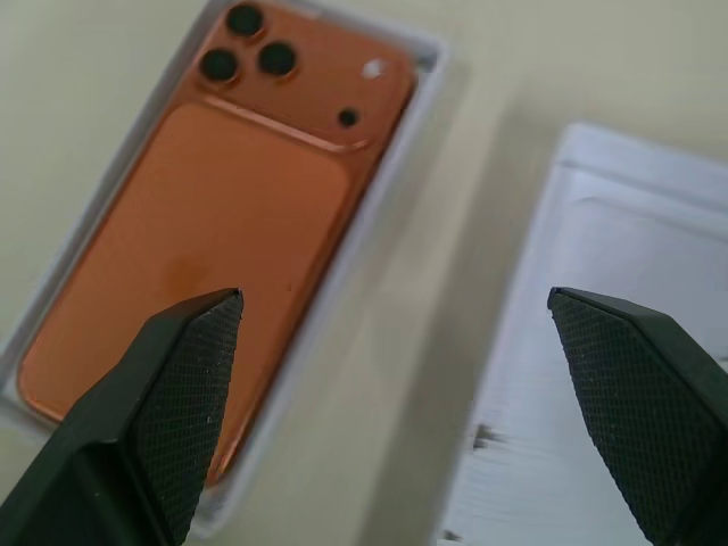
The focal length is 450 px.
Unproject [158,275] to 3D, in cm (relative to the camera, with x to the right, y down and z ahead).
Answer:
(-7.1, 0.1, 15.8)

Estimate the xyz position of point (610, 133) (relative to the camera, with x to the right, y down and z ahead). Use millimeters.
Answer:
(97, -54, 172)

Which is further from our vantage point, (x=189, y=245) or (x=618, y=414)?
(x=189, y=245)

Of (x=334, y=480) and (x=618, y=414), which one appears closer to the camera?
(x=618, y=414)

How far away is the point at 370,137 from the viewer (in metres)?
0.16

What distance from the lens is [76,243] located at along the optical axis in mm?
169

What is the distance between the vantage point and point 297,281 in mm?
154

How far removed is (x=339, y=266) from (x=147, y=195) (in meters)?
0.08

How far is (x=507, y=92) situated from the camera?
18.5cm

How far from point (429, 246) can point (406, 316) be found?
2.9cm

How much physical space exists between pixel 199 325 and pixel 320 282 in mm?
79

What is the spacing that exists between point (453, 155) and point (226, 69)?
0.09 meters

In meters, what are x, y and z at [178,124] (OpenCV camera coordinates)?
(-0.068, -0.056, 0.168)

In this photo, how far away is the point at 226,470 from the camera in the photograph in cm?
14.0

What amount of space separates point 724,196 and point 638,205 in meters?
0.03

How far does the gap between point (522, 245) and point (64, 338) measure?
6.61 inches

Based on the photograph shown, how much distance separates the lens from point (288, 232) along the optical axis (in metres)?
0.16

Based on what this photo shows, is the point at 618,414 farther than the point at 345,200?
No

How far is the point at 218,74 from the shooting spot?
0.547 ft

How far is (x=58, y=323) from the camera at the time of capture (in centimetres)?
15.5

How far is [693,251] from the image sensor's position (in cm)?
16.2
